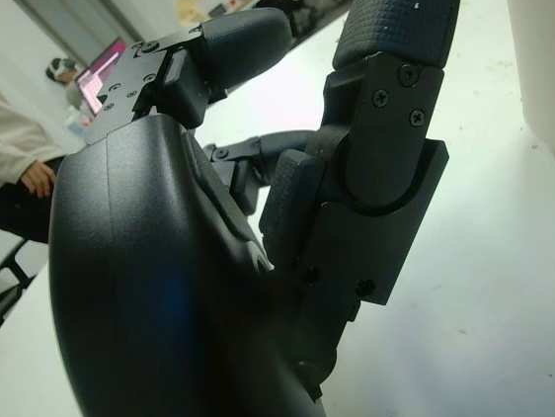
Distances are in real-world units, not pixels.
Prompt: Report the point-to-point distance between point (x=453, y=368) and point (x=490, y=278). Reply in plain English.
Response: Around 38 millimetres, point to point.

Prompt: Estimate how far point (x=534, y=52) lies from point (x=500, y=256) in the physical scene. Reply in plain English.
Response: I'd say 77 millimetres.

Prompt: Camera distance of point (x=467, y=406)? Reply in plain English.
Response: The depth is 97 millimetres.

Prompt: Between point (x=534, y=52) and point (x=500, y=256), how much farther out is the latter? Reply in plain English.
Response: 22 millimetres behind.

